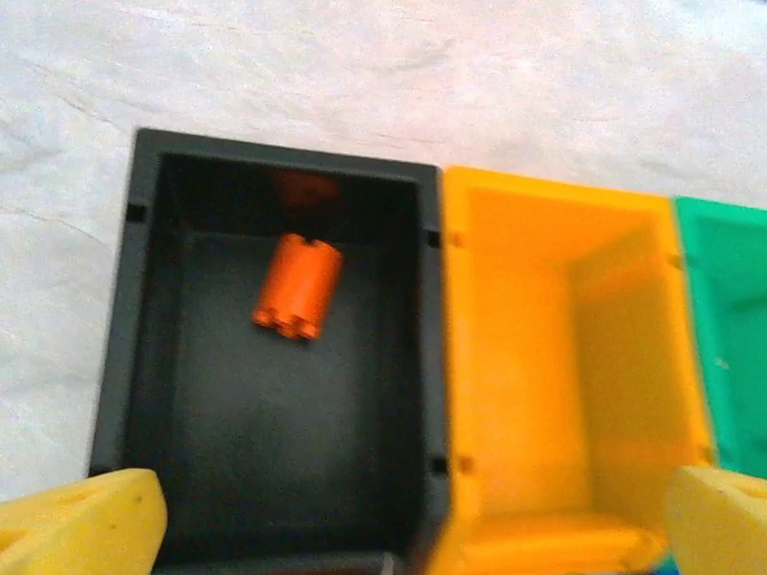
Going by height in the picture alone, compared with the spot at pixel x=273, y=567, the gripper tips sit higher.
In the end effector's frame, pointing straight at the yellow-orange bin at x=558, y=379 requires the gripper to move down.
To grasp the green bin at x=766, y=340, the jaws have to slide right.
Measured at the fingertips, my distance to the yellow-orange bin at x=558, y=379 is 8.6 in.
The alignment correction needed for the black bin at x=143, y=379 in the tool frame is 3.8 in to the left and 1.3 in down.
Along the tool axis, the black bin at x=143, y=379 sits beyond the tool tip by 3.3 in.
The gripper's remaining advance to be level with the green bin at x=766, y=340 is 8.0 in.
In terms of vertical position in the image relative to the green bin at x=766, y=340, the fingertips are further down.
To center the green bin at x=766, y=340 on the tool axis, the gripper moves 8.8 in to the right and 3.4 in down.
